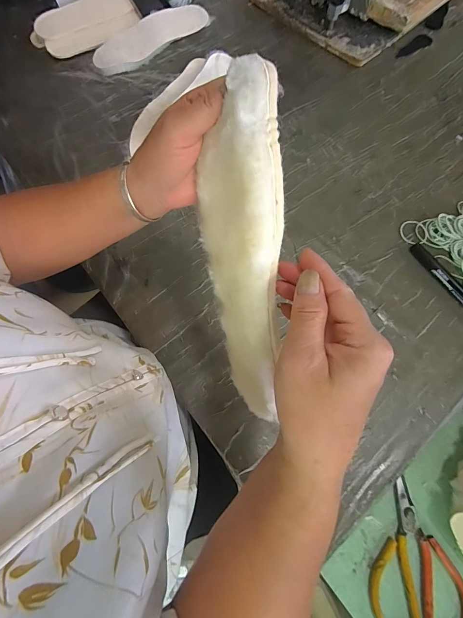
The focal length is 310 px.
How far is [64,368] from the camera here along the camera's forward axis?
0.24 meters

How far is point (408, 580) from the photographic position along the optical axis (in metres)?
0.41

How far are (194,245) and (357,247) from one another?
0.26m

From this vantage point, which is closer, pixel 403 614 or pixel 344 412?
pixel 344 412

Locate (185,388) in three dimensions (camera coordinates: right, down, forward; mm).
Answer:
(-63, 102, 417)

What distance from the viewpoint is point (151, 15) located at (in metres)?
0.59

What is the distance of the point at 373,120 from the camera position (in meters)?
0.56

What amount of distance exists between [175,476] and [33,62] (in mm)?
834

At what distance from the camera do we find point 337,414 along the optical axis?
0.604 ft

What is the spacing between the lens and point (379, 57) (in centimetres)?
60.8

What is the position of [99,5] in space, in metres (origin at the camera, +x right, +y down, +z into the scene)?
(-0.296, -0.679, 0.597)

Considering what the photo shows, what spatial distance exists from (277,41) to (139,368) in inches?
29.75

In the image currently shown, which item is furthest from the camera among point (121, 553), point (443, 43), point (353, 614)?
point (443, 43)

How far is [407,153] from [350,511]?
21.95 inches

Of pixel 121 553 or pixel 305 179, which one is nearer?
pixel 121 553

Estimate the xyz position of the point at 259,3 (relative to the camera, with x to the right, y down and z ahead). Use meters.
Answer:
(0.065, -0.713, 0.649)

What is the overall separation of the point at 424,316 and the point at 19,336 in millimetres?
487

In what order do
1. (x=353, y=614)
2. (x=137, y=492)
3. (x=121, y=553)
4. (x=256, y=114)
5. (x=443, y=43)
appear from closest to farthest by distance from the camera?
(x=256, y=114) → (x=121, y=553) → (x=137, y=492) → (x=353, y=614) → (x=443, y=43)

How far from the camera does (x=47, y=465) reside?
19.9 centimetres

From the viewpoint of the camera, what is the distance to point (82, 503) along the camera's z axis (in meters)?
0.20

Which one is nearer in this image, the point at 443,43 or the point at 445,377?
the point at 445,377

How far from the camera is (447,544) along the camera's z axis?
42.4 centimetres

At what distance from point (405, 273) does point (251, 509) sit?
393mm
